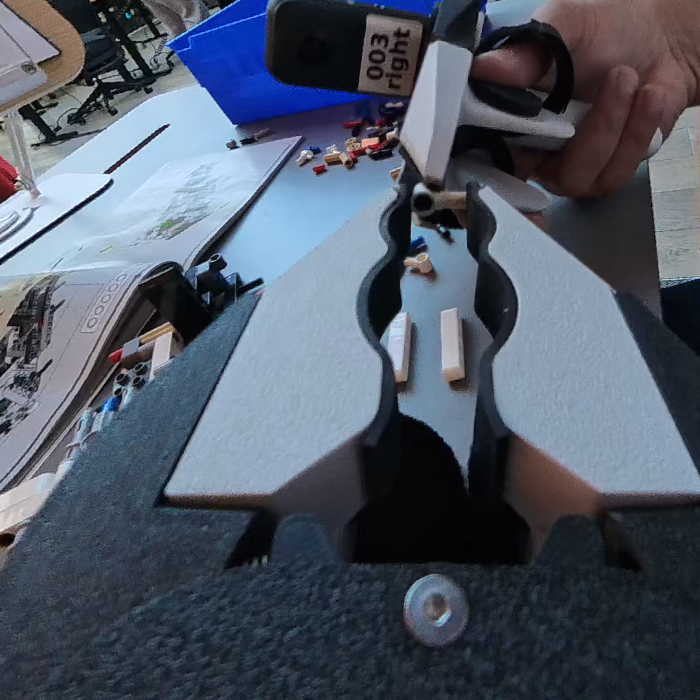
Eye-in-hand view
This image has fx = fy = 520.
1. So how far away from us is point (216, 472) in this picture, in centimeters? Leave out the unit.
7.4
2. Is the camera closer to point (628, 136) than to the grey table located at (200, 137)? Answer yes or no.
Yes
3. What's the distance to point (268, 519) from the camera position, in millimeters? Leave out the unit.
71
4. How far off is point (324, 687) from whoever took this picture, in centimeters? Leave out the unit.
5.3
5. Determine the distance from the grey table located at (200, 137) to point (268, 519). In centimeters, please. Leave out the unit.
62.9
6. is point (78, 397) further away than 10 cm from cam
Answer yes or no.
Yes
